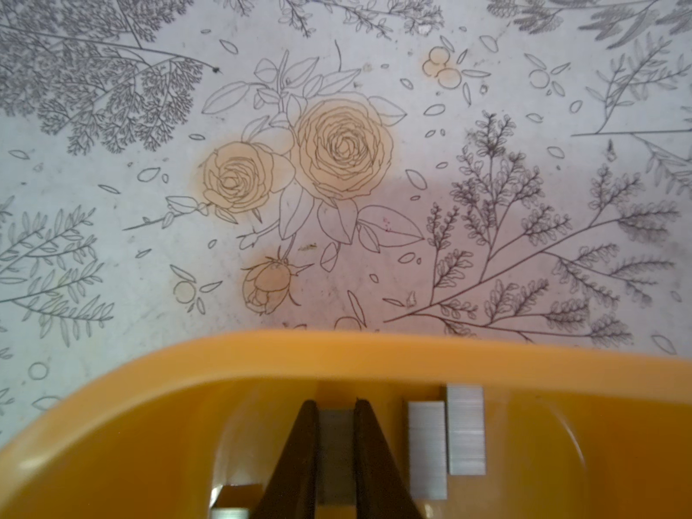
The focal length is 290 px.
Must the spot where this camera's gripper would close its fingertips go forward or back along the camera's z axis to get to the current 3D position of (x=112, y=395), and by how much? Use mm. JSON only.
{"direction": "back", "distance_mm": 57}

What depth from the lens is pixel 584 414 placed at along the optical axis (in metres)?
0.098

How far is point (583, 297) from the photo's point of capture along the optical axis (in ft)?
0.367

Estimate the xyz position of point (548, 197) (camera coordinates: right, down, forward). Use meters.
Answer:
(0.078, -0.023, 0.115)

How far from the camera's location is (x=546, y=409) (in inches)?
4.01

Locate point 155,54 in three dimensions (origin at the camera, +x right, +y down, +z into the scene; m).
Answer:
(-0.076, -0.076, 0.112)

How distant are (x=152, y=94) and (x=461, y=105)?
0.401 feet

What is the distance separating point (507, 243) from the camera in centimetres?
11.2

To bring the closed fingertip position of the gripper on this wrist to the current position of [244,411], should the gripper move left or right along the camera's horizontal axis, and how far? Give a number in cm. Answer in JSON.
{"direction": "left", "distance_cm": 3.0}

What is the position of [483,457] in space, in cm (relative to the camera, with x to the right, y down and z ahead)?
(4.4, 5.9, 9.6)

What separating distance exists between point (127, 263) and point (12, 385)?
0.177 feet

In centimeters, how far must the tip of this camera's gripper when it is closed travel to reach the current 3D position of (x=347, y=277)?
4.4

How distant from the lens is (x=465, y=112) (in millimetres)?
116

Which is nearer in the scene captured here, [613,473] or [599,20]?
[613,473]

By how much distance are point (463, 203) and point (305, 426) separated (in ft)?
0.297

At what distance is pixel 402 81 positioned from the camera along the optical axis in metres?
0.116

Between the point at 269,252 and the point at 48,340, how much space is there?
8.2 cm

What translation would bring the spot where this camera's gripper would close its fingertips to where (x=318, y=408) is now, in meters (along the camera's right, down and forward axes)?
(-0.005, -0.001, 0.003)

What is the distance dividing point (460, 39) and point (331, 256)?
0.327 ft

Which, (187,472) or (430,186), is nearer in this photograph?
(187,472)

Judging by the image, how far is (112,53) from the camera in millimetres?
111

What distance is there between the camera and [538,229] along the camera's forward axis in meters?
0.113

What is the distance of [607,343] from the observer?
11.1 cm

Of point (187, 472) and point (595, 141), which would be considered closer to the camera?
point (187, 472)
